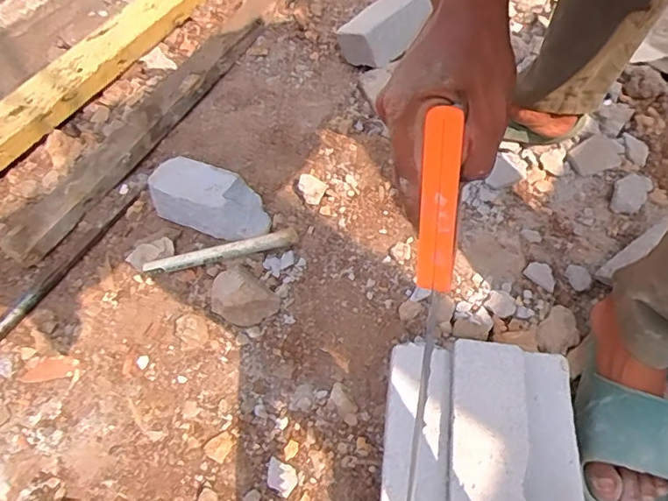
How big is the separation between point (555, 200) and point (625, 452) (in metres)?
0.393

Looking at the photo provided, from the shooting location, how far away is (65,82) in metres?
0.956

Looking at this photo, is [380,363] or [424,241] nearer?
[424,241]

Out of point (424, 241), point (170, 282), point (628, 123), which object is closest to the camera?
point (424, 241)

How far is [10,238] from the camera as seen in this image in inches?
31.38

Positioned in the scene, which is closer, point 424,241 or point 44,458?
point 424,241

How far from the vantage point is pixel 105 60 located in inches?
39.06

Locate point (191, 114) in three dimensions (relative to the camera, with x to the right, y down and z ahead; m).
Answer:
(-0.272, -0.260, 0.969)

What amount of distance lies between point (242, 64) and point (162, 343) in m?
0.605

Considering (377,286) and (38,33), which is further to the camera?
(38,33)

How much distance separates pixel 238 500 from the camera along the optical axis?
60.9 centimetres

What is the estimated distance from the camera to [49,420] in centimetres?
65.9

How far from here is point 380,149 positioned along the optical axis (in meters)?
0.843

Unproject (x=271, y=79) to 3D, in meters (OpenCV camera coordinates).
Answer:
(-0.122, -0.334, 0.988)

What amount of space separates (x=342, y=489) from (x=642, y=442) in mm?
335

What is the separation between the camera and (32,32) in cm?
105.7

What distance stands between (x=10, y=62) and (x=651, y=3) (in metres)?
1.130

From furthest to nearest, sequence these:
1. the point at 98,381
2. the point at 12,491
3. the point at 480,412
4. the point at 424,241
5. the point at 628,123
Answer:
the point at 628,123 → the point at 98,381 → the point at 12,491 → the point at 480,412 → the point at 424,241

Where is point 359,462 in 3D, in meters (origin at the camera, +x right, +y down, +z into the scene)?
(0.031, 0.256, 0.611)

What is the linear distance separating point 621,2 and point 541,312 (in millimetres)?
390

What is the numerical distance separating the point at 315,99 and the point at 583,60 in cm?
45.7

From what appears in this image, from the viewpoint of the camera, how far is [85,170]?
86.2 cm

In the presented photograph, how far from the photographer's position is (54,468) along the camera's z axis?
24.82 inches
